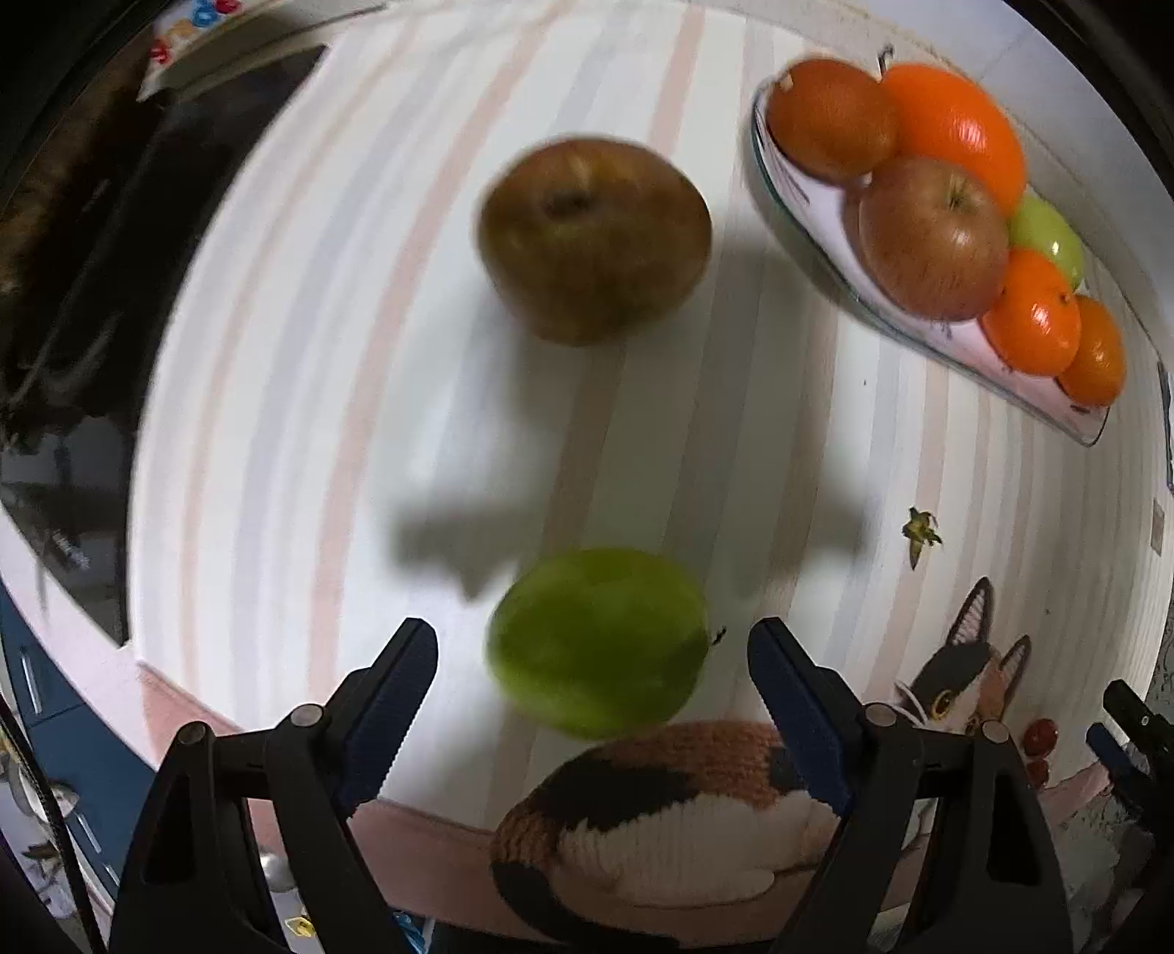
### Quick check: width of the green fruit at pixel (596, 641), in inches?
approx. 2.2 inches

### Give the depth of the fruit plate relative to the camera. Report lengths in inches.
approx. 5.0 inches

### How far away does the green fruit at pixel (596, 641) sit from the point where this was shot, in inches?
approx. 4.0 inches

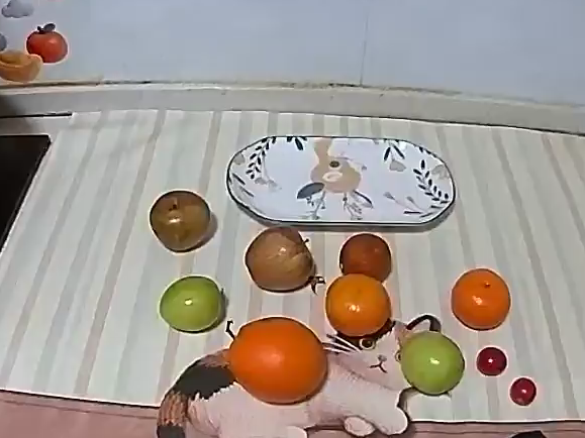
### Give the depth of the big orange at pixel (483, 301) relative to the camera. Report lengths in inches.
approx. 22.9 inches

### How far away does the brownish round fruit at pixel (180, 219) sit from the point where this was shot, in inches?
approx. 25.7 inches

